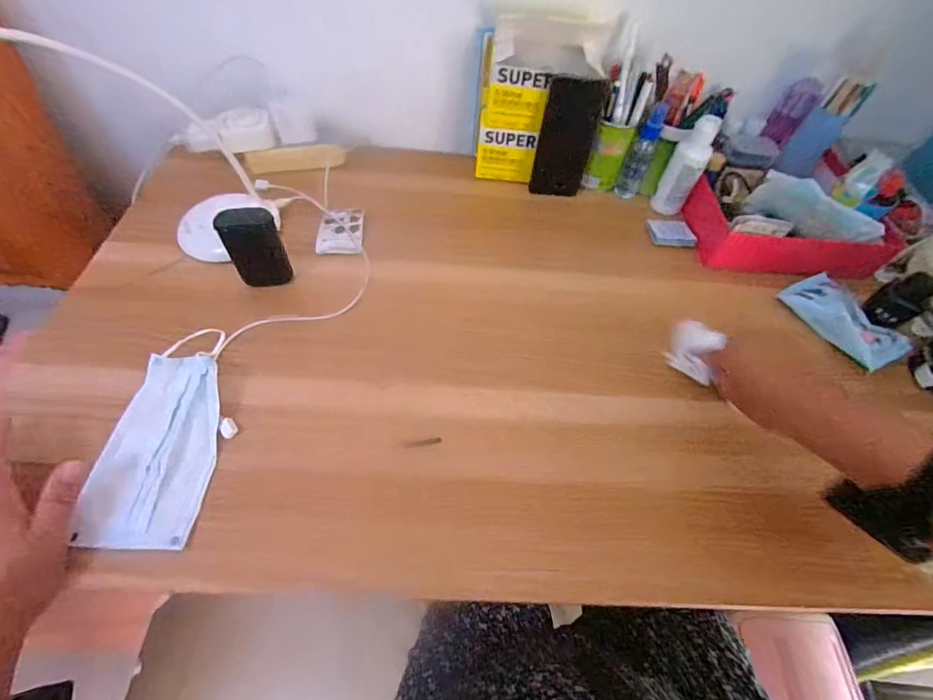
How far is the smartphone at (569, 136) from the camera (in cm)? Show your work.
Edge pixels: (581, 77), (556, 195)
Real size across the view ≈ 16.0 cm
Size in pixels = √((581 - 556)² + (195 - 77)²) = 121 px
Focal length ≈ 420 px
Distance from the camera = focal length × real size / size in pixels = 420 × 16.0 / 121 = 55.5 cm
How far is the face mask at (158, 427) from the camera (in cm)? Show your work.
Edge pixels: (203, 330), (123, 550)
Real size across the view ≈ 20.9 cm
Size in pixels = √((203 - 123)² + (550 - 330)²) = 234 px
Distance from the camera = focal length × real size / size in pixels = 420 × 20.9 / 234 = 37.5 cm
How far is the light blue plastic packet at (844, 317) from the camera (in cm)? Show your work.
Edge pixels: (794, 283), (895, 362)
Real size across the view ≈ 14.9 cm
Size in pixels = √((895 - 794)² + (362 - 283)²) = 128 px
Distance from the camera = focal length × real size / size in pixels = 420 × 14.9 / 128 = 48.9 cm
